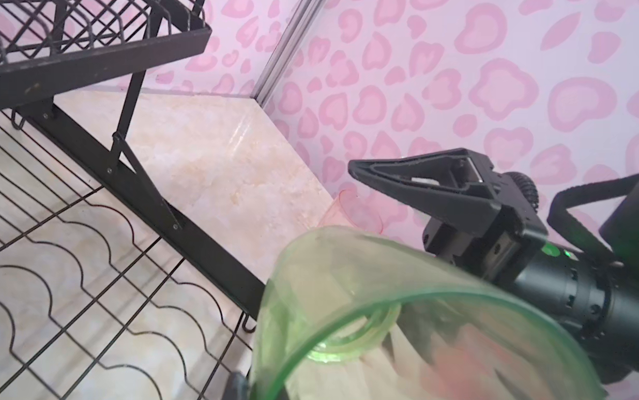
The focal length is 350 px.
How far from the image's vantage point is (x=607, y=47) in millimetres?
536

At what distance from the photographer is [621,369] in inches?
9.81

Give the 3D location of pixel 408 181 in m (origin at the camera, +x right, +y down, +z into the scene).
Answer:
(0.048, -0.010, 0.213)

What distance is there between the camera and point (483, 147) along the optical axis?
0.631 metres

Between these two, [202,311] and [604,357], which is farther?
[202,311]

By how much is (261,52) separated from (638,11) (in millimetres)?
577

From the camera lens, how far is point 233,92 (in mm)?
778

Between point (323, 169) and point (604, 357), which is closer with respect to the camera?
point (604, 357)

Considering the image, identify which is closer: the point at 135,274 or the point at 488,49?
the point at 135,274

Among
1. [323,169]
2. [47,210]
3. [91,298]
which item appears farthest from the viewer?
[323,169]

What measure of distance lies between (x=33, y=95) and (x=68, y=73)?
0.070 ft

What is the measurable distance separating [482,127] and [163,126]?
523mm

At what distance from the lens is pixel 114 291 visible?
1.016 feet

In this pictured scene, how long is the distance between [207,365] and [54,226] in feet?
0.666

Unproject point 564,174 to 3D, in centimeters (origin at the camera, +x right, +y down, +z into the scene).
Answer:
(34.7, -3.6, 58.5)

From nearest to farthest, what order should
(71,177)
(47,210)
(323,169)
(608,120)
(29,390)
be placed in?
(29,390) → (47,210) → (71,177) → (608,120) → (323,169)

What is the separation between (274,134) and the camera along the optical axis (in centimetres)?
74.3

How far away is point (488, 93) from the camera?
2.013 feet

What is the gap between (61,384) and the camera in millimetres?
246

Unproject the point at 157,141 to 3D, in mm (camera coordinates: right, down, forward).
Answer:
(-254, -85, 500)

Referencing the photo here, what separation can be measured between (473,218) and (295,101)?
660 millimetres

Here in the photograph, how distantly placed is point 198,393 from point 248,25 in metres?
0.609

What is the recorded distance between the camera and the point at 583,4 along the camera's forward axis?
21.25 inches
